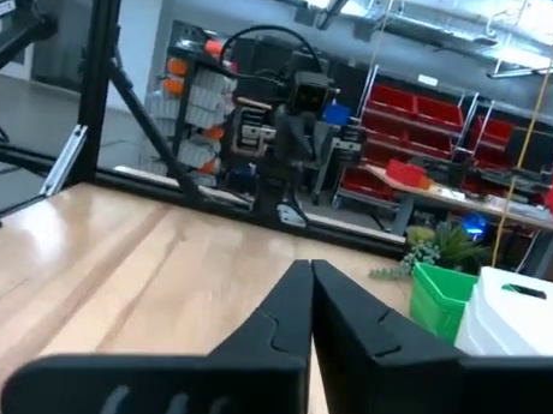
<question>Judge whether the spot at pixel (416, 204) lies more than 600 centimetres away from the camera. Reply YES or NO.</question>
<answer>NO.</answer>
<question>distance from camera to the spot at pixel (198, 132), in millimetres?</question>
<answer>About 2519 millimetres.</answer>
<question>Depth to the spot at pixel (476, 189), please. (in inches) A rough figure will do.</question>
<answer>About 124 inches.</answer>
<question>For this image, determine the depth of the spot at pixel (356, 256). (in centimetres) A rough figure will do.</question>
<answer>About 74 centimetres.</answer>
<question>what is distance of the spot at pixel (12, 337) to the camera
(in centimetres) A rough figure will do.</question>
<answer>About 32 centimetres.</answer>
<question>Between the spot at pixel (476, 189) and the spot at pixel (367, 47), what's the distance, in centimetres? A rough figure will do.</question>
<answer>About 211 centimetres.</answer>
